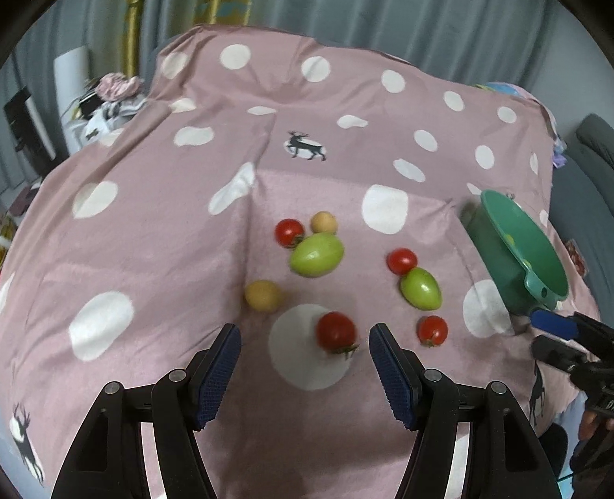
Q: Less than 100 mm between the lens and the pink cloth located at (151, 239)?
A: no
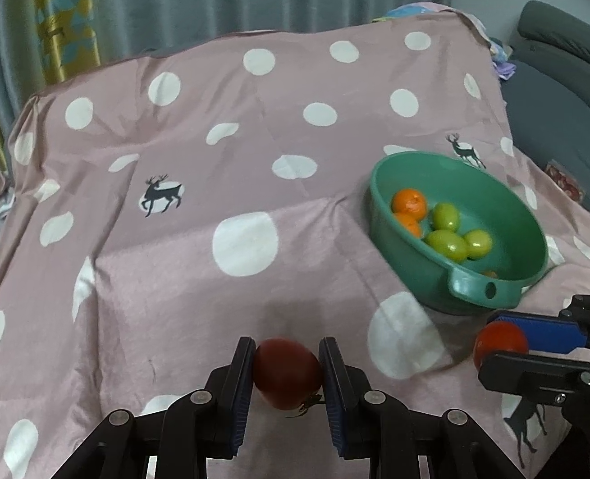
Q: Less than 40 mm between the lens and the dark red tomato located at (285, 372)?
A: no
